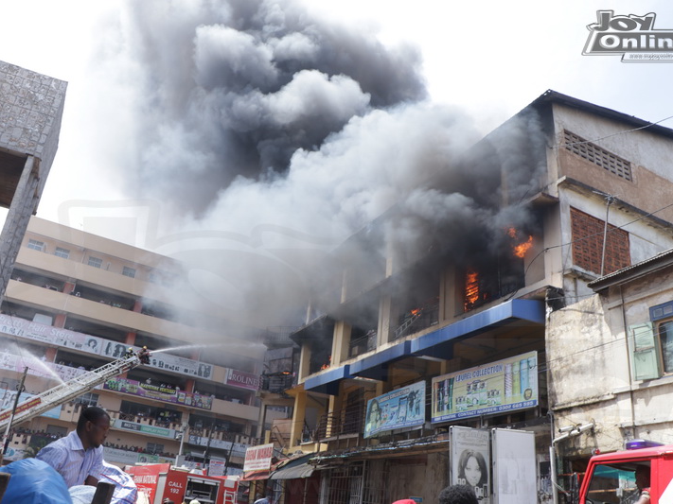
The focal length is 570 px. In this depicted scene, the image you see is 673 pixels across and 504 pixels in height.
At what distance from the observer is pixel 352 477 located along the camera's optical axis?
18696mm

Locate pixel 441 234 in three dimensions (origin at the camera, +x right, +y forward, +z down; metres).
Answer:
(3.27, 17.66, -0.53)

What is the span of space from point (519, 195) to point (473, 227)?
6.11 ft

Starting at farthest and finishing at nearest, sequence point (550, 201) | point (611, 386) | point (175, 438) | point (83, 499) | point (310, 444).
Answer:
point (175, 438), point (310, 444), point (550, 201), point (611, 386), point (83, 499)

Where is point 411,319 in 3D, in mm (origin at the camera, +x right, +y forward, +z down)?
(2495, 18959, 2239)

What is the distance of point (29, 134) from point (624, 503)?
1717cm

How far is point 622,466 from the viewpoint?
5448 mm

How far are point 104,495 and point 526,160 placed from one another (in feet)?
48.3

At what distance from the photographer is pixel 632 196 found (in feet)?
50.9

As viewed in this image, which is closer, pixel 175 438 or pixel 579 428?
pixel 579 428

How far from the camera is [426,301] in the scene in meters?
18.5

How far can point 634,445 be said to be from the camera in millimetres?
6270

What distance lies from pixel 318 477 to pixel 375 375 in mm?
5026

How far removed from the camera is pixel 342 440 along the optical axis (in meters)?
20.7

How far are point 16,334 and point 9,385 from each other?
2.99 metres

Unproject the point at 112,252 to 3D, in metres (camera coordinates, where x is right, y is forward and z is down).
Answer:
(-16.03, 41.10, 0.00)

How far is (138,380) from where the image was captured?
39.1m

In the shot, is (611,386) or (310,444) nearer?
(611,386)

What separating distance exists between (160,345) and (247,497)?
691 inches

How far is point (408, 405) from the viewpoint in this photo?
15.9m

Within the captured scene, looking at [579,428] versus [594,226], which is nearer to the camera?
[579,428]

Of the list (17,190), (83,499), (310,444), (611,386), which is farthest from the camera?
(310,444)

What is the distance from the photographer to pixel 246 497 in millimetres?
27032
